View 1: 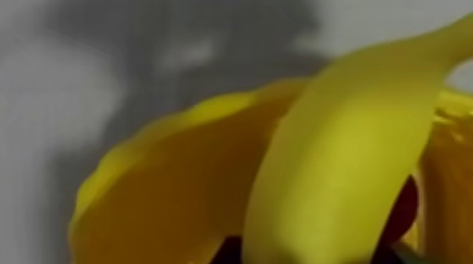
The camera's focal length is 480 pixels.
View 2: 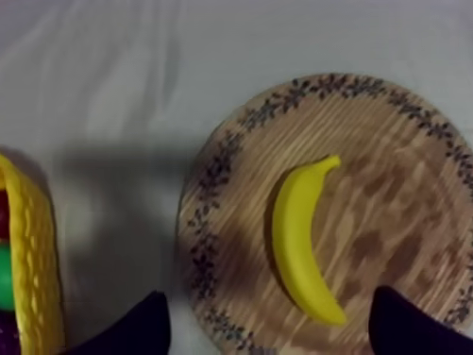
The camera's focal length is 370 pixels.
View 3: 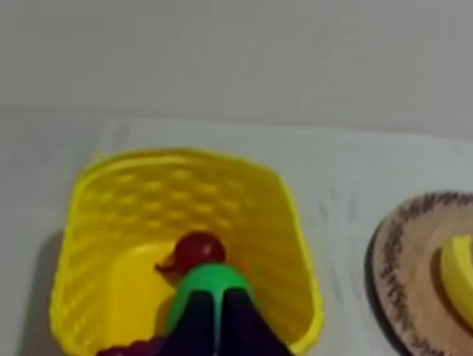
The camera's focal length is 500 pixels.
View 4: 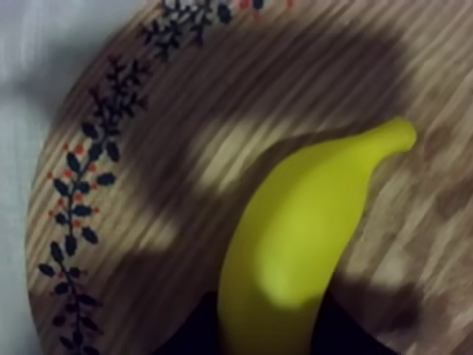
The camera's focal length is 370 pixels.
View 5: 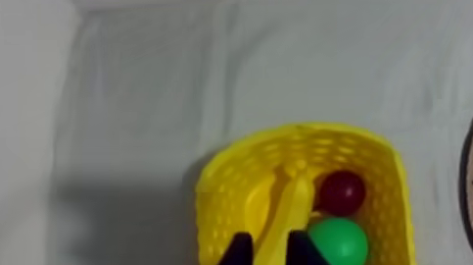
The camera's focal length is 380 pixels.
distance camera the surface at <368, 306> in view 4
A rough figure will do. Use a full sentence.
The camera's distance to the surface at <368, 306> in view 4 comes out to 15 cm.
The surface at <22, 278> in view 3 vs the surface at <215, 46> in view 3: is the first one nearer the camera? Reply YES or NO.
YES.
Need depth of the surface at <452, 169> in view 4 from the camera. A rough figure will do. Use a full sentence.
The scene depth at the surface at <452, 169> in view 4 is 14 cm.
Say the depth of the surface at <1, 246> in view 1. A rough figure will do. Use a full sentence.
The picture puts the surface at <1, 246> in view 1 at a depth of 32 cm.
